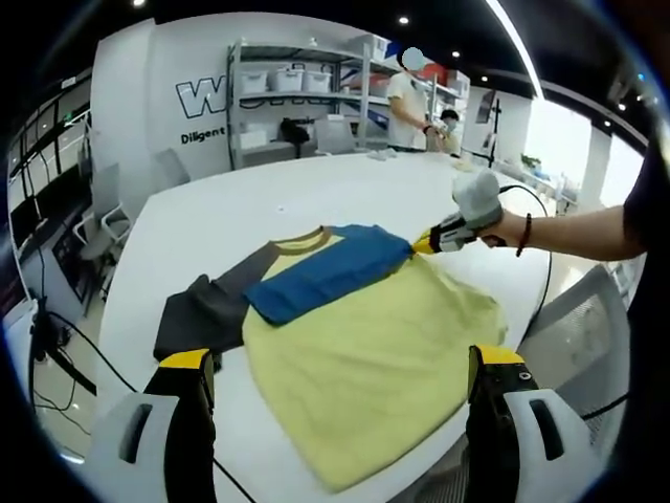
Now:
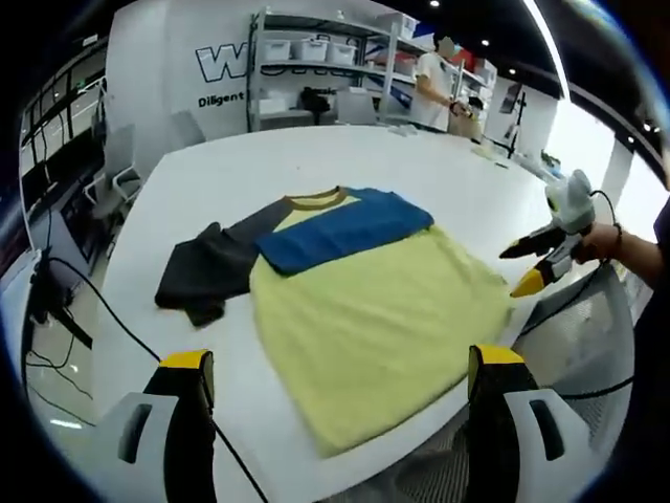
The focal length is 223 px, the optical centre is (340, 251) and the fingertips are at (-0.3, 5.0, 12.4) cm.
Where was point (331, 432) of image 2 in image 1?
[335, 472]
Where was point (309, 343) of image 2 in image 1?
[306, 392]
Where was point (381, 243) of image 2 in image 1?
[367, 283]
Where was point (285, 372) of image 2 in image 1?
[285, 422]
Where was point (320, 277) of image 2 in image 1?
[311, 324]
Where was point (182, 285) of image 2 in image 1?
[178, 340]
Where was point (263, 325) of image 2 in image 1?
[259, 377]
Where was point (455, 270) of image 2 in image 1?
[444, 300]
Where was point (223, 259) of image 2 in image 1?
[215, 312]
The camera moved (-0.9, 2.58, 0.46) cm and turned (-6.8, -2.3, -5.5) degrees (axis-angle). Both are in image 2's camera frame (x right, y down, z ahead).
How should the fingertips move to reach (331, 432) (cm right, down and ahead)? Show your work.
Same point in image 1: (335, 472)
Lens distortion: too large to triangulate
Depth ≈ 14.9 cm
Right of the camera ≈ -0.8 cm
Down from the camera ≈ 16.1 cm
From the fingertips = (right, down, depth) − fingertips = (-0.8, 16.1, 14.9) − (-0.3, 5.0, 12.4) = (-0.5, 11.1, 2.5) cm
Between the fingers? no
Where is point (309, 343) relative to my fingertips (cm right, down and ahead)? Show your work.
Same point in image 1: (306, 392)
Lens distortion: too large to triangulate
Depth ≈ 21.7 cm
Right of the camera ≈ -3.2 cm
Down from the camera ≈ 9.6 cm
From the fingertips = (right, down, depth) − fingertips = (-3.2, 9.6, 21.7) − (-0.3, 5.0, 12.4) = (-2.9, 4.6, 9.3) cm
Between the fingers? no
